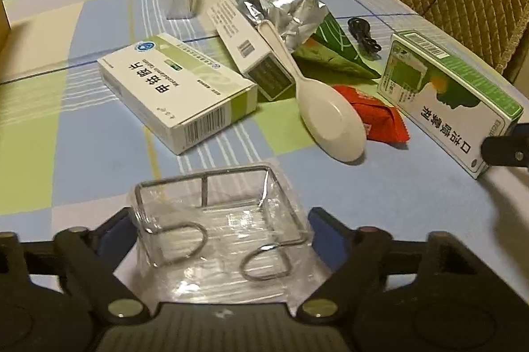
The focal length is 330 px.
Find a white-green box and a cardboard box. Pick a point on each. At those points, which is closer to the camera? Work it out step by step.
White-green box: pixel (449, 98), depth ≈ 19.1 cm
Cardboard box: pixel (254, 58), depth ≈ 23.0 cm
Compare the depths: 19.1 < 23.0
Closer to the camera: white-green box
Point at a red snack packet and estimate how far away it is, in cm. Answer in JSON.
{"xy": [382, 122], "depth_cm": 20.9}
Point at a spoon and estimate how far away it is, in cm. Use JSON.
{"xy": [331, 118], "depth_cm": 20.1}
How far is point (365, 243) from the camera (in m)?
0.087
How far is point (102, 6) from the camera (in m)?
0.401
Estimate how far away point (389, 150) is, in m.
0.212
